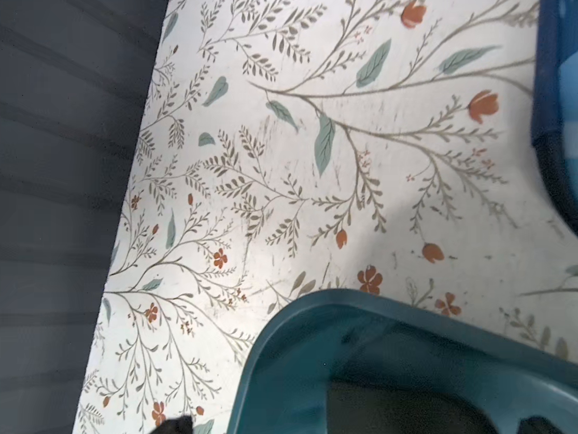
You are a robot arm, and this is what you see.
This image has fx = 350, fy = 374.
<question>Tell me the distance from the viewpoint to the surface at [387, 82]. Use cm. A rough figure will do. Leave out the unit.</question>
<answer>21</answer>
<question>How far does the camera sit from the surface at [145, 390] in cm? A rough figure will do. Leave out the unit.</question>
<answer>30</answer>
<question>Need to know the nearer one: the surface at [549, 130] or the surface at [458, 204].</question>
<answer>surface at [549, 130]</answer>
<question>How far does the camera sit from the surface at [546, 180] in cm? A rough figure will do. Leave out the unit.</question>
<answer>13</answer>
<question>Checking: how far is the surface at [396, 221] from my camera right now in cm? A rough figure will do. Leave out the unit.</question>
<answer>19</answer>
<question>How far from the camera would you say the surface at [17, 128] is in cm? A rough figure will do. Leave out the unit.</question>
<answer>36</answer>
